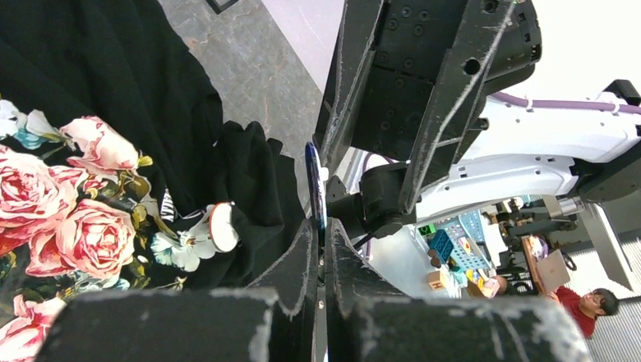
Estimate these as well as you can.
I'd like to know which is nearer the camera: the spot at pixel 97,10 or the spot at pixel 568,84.
Answer:
The spot at pixel 97,10
Identify whichever of the spot at pixel 277,172 and the spot at pixel 606,307 lies farther from the camera.
Answer:
The spot at pixel 606,307
Where along the depth axis is the spot at pixel 85,254, counting from the camera?
Answer:
About 10.4 inches
which is deeper the spot at pixel 65,138 or the spot at pixel 547,109
Answer:
The spot at pixel 547,109
If I drew a straight line from the spot at pixel 547,109 to the spot at pixel 65,138, how long would it be?
Answer:
About 16.6 inches
Distance from the spot at pixel 85,254 to the spot at pixel 568,84?
Answer:
About 30.2 inches
